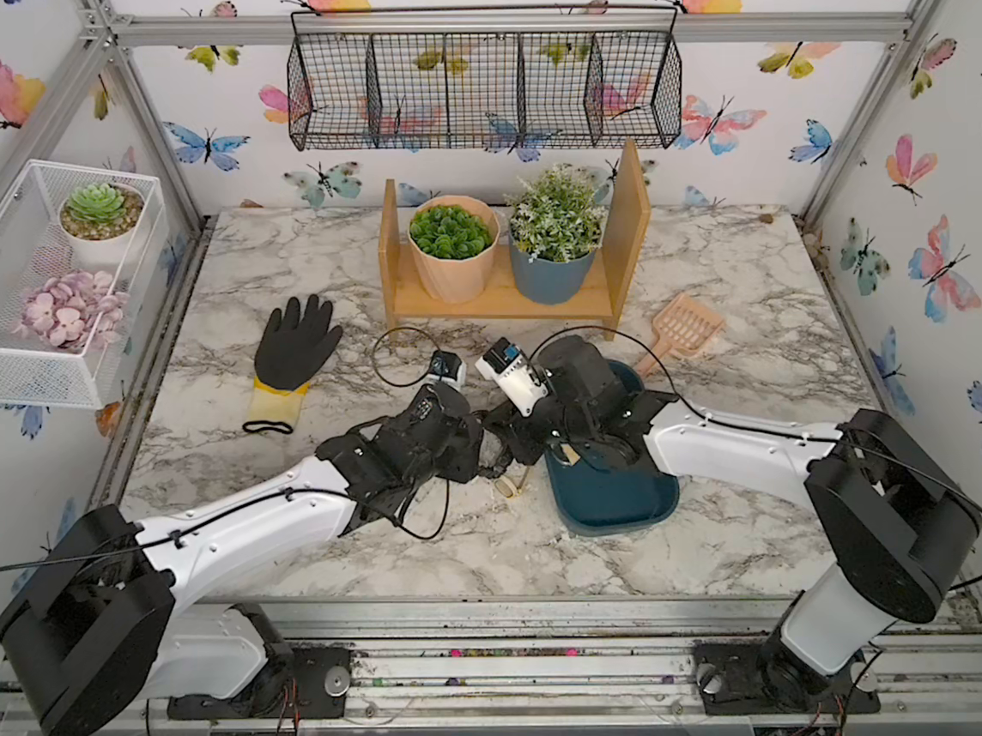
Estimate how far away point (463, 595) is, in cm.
82.4
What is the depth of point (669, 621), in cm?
82.4
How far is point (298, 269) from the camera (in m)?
1.154
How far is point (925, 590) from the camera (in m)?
0.444
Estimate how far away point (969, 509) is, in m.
0.480
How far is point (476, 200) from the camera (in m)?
0.975
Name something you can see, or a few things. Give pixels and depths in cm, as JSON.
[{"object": "black wire basket", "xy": [615, 78], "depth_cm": 99.6}, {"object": "wooden shelf", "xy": [633, 190], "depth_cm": 85.6}, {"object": "white pot succulent", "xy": [98, 223], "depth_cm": 72.7}, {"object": "blue pot flowering plant", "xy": [555, 220], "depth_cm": 90.2}, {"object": "pink artificial flowers", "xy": [77, 309], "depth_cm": 63.9}, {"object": "pink pot green plant", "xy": [453, 240], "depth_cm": 93.0}]
